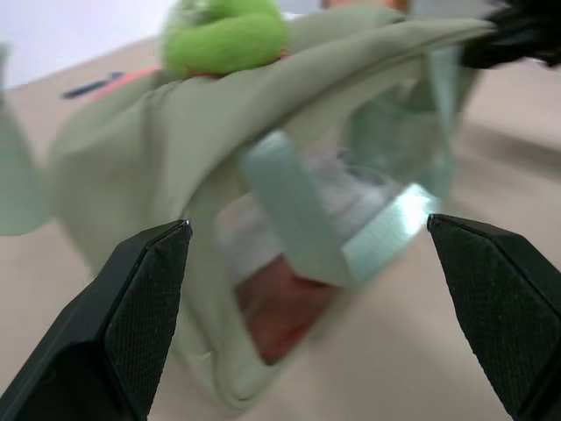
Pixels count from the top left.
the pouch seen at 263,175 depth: 5 inches
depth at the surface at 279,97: 5 inches
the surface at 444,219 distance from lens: 4 inches
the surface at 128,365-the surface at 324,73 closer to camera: the surface at 128,365
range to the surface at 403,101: 8 inches
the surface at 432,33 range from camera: 7 inches
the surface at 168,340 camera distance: 3 inches
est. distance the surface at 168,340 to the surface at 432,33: 7 inches
